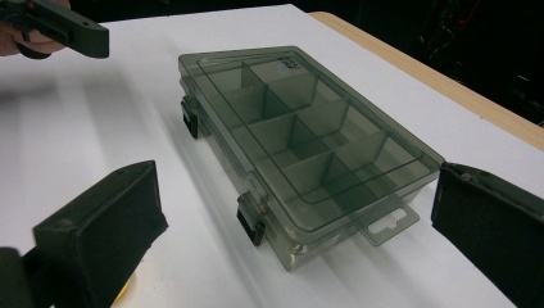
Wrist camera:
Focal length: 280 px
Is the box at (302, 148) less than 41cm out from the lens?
yes
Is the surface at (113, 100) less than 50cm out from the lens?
yes
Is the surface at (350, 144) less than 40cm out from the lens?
yes
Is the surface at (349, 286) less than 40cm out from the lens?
yes
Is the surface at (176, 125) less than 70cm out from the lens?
yes
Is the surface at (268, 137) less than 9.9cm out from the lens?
no
